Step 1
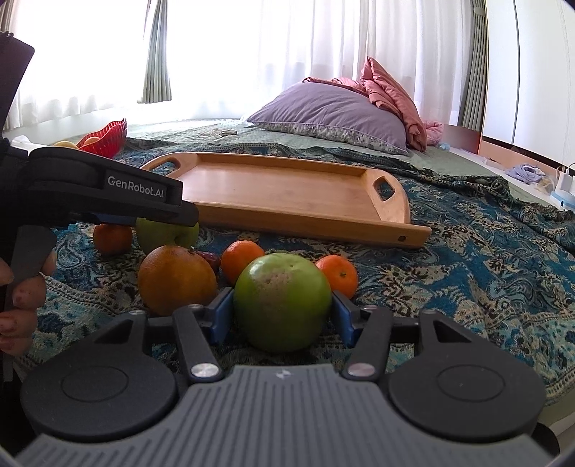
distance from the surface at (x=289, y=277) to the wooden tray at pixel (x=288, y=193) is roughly 0.251 m
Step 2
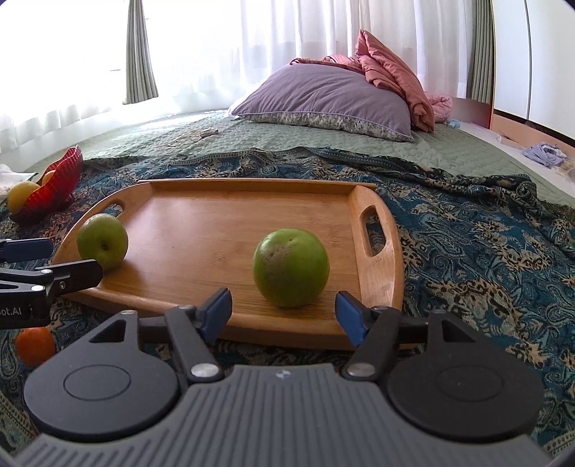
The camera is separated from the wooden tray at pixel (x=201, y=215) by 0.329 m.
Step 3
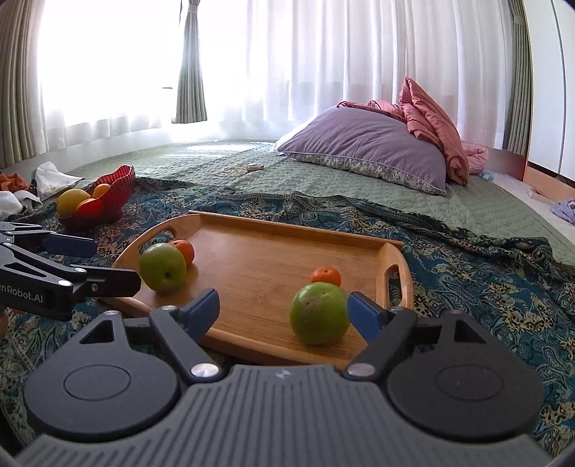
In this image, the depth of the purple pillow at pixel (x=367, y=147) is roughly 0.884 m.
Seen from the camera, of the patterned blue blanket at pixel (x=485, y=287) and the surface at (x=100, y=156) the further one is the surface at (x=100, y=156).
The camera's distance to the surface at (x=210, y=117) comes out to 1.743 m.
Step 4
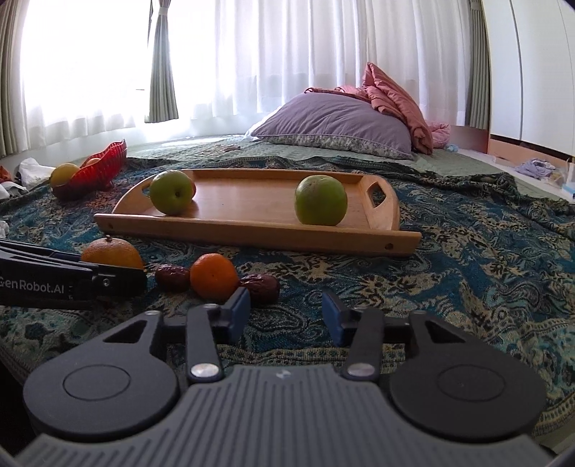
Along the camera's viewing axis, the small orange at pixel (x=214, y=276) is 0.182 m out.
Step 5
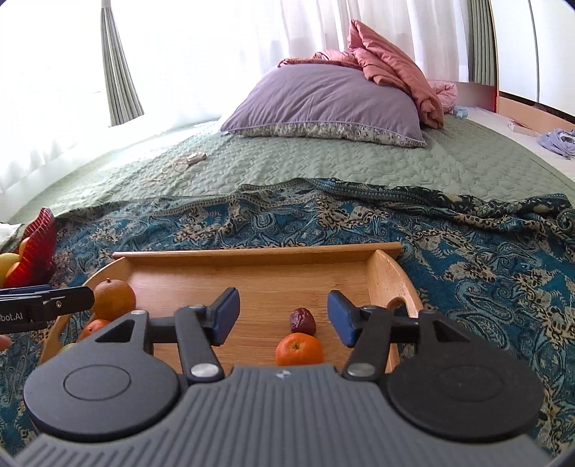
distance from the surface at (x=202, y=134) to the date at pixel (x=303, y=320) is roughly 1.131 m
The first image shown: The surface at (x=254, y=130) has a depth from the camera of 1.135 m.
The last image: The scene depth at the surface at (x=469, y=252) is 0.268 m.
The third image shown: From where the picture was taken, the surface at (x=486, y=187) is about 0.875 m away.
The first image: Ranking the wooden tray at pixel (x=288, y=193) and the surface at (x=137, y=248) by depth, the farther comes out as the wooden tray at pixel (x=288, y=193).
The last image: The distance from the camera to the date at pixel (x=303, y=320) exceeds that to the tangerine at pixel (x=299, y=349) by 0.033 m.
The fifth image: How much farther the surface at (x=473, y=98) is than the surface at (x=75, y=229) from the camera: 0.673 m.
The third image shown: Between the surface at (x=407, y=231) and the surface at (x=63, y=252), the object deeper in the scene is the surface at (x=407, y=231).
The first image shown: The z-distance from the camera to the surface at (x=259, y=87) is 1.604 m.
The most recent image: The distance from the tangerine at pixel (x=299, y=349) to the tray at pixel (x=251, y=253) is 0.142 m.
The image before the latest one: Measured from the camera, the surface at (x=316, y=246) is 0.250 m away.
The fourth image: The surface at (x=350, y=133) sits 0.924 m from the camera.
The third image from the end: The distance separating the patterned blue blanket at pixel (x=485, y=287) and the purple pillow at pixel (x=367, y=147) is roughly 0.687 m.
